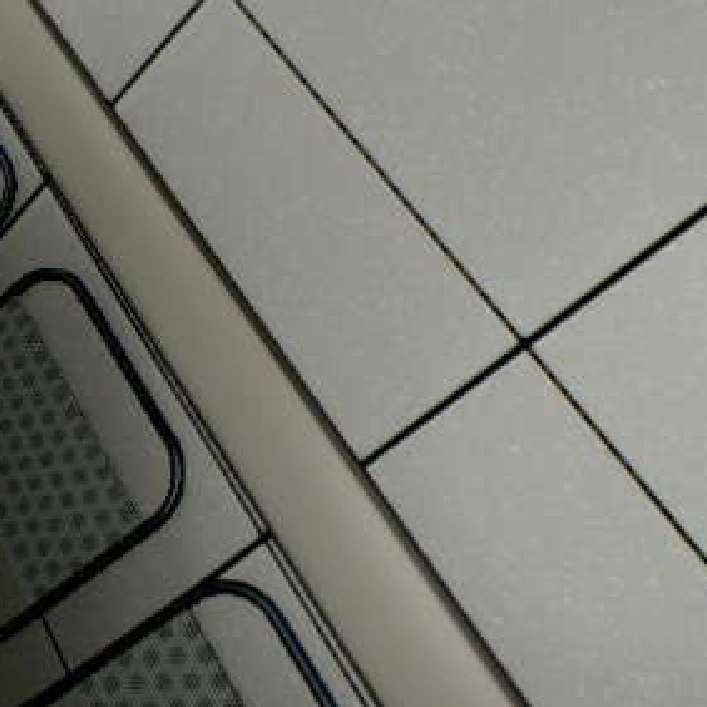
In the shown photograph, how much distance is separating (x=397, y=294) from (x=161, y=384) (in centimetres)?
44

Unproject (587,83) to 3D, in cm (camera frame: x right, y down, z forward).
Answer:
(29, -35, 116)

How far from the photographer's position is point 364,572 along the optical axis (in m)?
1.15

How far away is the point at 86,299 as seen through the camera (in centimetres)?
135

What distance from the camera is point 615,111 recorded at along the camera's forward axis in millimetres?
1140

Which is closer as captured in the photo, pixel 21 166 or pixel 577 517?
pixel 577 517

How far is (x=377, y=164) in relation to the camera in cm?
125

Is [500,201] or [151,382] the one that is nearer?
[500,201]

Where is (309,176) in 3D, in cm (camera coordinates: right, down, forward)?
(-8, -28, 129)

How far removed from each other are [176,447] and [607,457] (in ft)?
2.03

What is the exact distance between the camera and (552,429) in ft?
3.71

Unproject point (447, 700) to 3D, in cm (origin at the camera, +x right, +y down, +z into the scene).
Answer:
(11, 46, 110)

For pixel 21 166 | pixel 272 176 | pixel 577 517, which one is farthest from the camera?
pixel 21 166

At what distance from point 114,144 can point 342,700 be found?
3.26 feet

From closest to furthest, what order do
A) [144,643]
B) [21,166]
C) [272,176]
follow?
[144,643]
[272,176]
[21,166]

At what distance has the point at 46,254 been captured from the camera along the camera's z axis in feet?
4.86

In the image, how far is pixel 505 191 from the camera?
46.5 inches

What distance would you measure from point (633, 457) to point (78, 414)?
840 mm

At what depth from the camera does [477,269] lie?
46.6 inches

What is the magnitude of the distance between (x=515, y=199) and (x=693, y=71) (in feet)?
0.81

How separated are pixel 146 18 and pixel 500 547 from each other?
3.56ft

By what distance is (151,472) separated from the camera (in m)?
1.35
